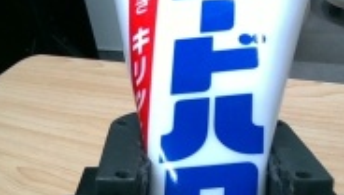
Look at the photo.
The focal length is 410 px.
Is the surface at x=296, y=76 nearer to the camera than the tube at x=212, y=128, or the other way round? the tube at x=212, y=128
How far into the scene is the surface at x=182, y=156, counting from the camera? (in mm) 82 millimeters
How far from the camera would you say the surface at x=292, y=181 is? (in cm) 7.3 centimeters
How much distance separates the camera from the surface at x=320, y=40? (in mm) 1582 millimeters
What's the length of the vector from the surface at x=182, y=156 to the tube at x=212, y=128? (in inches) 0.3 inches
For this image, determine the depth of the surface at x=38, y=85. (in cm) 45.8 centimeters
